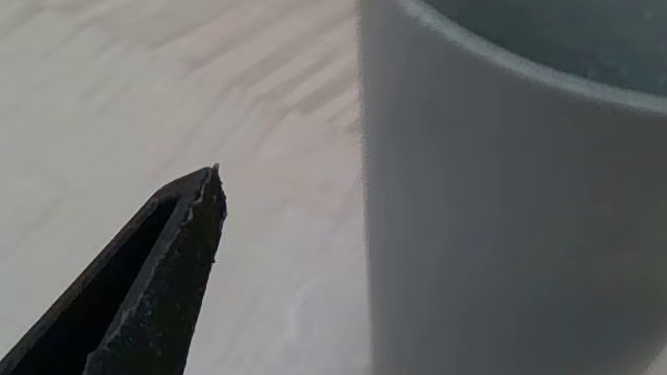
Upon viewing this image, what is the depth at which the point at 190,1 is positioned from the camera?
303 millimetres

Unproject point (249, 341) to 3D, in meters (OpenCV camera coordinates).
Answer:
(-0.021, 0.039, 0.187)

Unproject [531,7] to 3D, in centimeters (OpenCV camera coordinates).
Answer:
(4.0, -3.6, 14.3)

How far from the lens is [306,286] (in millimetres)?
199

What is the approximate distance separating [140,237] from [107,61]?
0.172 m

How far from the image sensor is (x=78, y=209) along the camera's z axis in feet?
0.726

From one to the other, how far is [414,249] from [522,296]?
19 mm

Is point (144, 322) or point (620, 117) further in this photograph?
point (144, 322)

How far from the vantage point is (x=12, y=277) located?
20.4 cm

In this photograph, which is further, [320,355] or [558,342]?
[320,355]

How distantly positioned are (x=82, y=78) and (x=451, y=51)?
207 mm

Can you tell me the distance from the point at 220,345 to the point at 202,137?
0.268ft

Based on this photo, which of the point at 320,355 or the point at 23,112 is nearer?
the point at 320,355

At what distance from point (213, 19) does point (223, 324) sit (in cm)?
14.5

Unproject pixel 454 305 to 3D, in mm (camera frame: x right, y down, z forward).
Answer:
(21, 20, 122)

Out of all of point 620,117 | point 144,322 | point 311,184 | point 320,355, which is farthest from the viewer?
point 311,184

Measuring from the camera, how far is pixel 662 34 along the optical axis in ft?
0.449

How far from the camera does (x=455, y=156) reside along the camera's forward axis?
0.319ft

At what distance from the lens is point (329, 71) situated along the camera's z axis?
269 mm

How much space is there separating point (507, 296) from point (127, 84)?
18.7 cm

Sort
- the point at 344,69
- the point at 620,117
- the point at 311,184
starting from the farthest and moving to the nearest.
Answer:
the point at 344,69 → the point at 311,184 → the point at 620,117

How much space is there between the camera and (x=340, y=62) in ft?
0.898

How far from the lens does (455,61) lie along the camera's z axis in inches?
3.43
